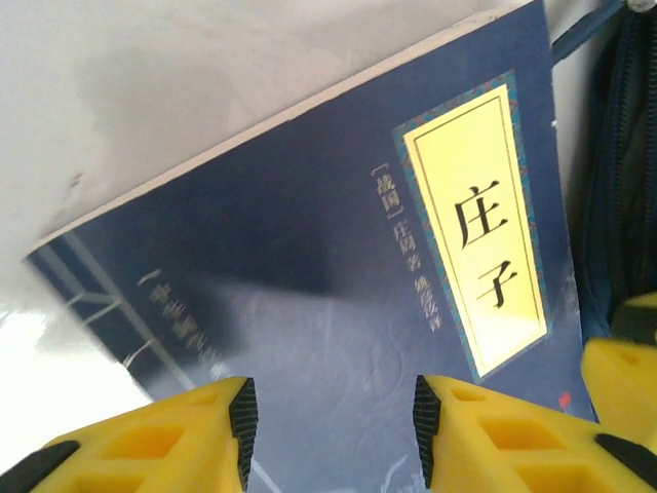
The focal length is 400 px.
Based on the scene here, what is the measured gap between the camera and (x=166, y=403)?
0.08 meters

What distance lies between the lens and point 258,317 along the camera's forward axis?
4.15 inches

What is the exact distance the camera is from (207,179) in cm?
9.1

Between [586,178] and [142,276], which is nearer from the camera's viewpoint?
[142,276]

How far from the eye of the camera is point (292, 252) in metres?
0.10

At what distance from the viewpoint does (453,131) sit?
0.10 metres

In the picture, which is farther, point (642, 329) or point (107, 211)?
point (642, 329)

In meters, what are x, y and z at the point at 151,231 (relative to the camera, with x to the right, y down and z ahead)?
(-0.040, -0.003, 0.090)

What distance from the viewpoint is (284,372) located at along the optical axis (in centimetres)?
11.5

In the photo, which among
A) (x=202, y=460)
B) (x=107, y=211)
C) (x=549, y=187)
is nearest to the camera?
(x=202, y=460)

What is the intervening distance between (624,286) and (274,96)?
0.14 metres

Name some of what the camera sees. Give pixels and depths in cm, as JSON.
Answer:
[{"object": "blue book", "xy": [309, 267], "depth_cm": 10.5}]

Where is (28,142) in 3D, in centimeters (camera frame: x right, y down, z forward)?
(-6.0, -2.0, 8.0)

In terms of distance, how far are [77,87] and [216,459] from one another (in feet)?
0.25

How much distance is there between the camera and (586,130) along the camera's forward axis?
0.427 feet

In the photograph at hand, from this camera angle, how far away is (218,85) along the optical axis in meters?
0.09

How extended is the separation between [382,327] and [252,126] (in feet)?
0.22

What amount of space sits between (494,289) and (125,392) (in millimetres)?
111
